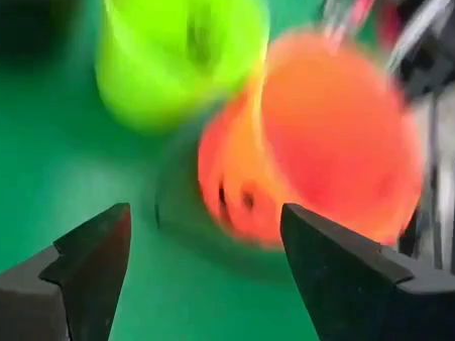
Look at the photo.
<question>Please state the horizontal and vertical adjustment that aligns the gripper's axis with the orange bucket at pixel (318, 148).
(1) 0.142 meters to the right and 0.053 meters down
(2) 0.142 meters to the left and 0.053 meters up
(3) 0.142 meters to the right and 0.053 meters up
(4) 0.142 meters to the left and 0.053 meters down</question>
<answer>1</answer>
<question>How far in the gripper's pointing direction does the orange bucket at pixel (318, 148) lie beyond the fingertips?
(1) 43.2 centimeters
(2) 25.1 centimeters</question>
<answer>2</answer>
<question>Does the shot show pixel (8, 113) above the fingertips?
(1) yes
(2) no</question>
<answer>1</answer>
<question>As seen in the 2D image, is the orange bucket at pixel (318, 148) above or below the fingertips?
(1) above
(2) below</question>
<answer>1</answer>
